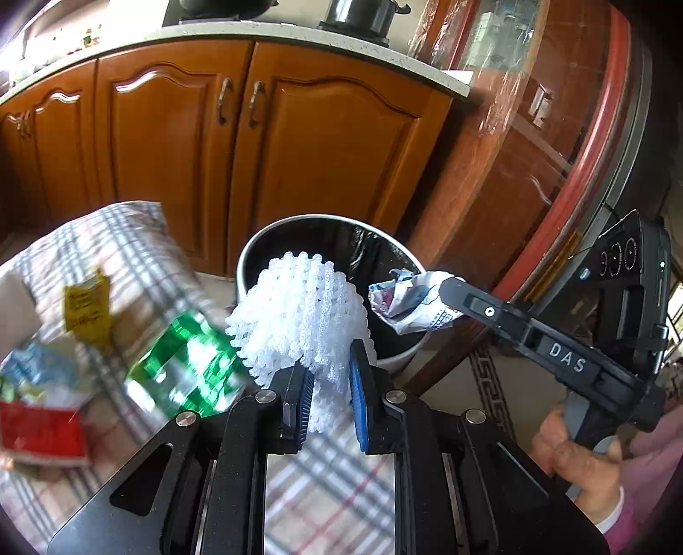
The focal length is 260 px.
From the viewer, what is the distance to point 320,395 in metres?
0.12

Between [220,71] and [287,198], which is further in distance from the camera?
[287,198]

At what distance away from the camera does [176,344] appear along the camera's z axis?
0.479 feet

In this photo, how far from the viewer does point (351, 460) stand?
0.477 ft

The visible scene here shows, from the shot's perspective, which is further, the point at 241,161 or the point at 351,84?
the point at 241,161

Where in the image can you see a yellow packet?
(86, 308)

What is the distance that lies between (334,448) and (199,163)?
0.64 metres

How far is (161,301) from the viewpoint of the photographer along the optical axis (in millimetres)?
189

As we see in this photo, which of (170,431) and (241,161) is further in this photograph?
(241,161)

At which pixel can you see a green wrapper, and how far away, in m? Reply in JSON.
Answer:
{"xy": [188, 367], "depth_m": 0.139}

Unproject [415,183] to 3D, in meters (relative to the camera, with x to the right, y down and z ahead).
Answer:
(0.211, -0.237, 0.592)

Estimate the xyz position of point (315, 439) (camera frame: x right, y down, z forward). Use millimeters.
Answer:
(-9, 106, 153)

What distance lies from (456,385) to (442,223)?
569 millimetres

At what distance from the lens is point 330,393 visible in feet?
0.39

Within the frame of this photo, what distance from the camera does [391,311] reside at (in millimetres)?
182

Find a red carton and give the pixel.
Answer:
(40, 431)

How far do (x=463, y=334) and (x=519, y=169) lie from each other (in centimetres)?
37.5

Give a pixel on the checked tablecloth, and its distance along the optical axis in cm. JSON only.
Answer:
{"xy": [127, 252], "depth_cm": 20.9}

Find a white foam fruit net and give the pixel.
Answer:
(305, 311)

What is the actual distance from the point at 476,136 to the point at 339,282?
1.919 ft

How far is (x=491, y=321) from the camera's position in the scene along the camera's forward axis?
0.13m

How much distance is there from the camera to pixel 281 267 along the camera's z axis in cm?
12.3
